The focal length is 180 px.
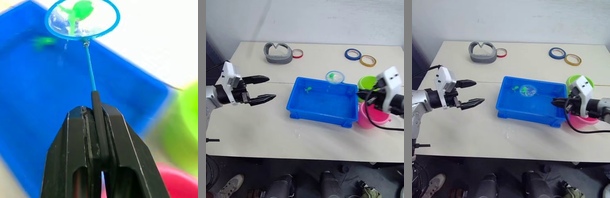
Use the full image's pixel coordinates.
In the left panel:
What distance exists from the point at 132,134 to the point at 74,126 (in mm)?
22

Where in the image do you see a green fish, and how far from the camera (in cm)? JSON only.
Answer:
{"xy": [80, 9], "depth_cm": 17.8}

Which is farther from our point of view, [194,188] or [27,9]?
[27,9]

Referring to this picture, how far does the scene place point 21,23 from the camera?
0.314m

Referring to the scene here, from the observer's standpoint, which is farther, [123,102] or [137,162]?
[123,102]

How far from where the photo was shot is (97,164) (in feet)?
0.201

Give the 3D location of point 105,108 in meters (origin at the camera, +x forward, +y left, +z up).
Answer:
(0.080, -0.003, -0.004)

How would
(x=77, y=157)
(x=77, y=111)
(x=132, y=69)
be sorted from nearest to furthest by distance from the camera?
(x=77, y=157)
(x=77, y=111)
(x=132, y=69)

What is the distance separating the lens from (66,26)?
17.1cm

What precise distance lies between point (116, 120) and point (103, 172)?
0.064ft

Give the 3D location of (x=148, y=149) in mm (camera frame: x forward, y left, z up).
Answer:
(63, -17, -18)

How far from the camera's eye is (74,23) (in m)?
0.173

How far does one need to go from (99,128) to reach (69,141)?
0.014 meters

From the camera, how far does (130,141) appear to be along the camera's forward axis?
64 millimetres

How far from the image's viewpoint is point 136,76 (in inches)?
9.34

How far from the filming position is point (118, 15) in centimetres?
18.9

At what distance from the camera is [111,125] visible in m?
0.068

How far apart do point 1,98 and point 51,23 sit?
0.160m
